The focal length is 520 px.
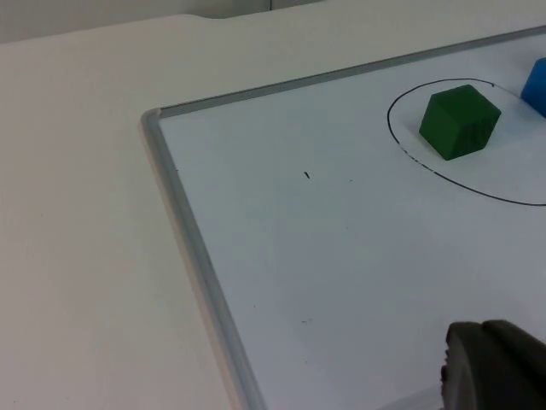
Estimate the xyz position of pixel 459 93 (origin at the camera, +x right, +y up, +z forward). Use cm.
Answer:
(18.5, 12.3, 53.4)

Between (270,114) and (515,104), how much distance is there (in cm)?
28.1

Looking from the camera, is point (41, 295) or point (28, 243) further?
point (28, 243)

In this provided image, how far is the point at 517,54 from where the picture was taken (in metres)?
0.671

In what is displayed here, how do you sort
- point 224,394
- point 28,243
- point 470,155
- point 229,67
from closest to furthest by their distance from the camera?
point 224,394, point 28,243, point 470,155, point 229,67

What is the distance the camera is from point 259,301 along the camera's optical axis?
43.0cm

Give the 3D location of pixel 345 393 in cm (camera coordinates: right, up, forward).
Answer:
(5.0, -13.0, 38.3)

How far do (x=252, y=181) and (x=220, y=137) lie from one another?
0.240 ft

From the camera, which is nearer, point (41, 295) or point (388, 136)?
point (41, 295)

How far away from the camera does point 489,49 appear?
677mm

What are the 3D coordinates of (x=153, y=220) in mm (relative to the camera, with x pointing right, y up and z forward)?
(-114, -6, 483)

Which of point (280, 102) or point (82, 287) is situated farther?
point (280, 102)

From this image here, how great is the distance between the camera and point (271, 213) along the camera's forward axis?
49.2cm

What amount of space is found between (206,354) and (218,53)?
40.4cm

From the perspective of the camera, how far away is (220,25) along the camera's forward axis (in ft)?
2.300

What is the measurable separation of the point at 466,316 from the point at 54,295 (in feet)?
1.100

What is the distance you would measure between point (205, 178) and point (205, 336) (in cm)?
17.2

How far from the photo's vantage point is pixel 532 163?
544mm

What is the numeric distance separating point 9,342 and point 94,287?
72 mm

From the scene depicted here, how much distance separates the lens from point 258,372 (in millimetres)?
391

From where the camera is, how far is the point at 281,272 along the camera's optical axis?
1.473ft

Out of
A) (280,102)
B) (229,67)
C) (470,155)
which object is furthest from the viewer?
(229,67)

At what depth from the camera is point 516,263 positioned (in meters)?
0.463
